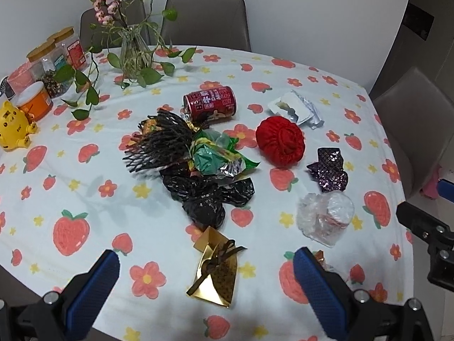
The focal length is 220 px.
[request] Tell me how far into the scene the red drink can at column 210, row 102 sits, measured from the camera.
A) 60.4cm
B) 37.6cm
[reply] B
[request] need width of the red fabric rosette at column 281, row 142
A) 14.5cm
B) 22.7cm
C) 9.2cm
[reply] C
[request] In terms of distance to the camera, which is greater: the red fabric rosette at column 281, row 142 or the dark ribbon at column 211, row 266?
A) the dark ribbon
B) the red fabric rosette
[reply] B
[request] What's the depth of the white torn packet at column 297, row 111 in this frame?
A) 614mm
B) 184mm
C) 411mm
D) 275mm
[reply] C
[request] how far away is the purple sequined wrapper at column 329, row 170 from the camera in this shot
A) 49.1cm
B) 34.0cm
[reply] B
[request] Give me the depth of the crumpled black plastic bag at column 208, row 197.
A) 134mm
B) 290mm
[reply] B
